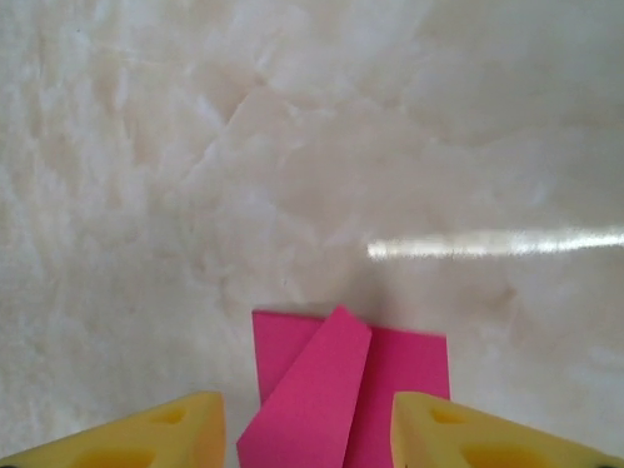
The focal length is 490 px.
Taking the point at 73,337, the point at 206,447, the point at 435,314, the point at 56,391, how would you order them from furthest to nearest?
the point at 56,391, the point at 73,337, the point at 435,314, the point at 206,447

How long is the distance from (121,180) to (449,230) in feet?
0.70

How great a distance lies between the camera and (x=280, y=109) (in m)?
0.20

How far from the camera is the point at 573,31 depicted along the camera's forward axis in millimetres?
126

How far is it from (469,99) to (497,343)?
73 mm

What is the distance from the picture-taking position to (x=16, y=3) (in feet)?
1.27

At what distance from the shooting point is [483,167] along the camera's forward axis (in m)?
0.15

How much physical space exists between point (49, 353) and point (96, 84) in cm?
23.8

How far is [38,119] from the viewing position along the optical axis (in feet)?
1.25

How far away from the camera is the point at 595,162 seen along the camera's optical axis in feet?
0.41

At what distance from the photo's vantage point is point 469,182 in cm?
14.9

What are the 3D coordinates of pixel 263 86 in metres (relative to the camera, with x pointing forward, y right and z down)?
(0.206, -0.020, -0.062)

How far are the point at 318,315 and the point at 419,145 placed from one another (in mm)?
78

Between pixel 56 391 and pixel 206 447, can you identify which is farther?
pixel 56 391

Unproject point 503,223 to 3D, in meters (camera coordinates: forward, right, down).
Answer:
(0.143, 0.056, -0.003)

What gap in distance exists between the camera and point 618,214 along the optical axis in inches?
4.86

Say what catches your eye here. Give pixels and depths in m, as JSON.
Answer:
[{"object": "folded paper", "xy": [338, 426], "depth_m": 0.186}]

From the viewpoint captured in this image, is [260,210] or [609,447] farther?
[260,210]
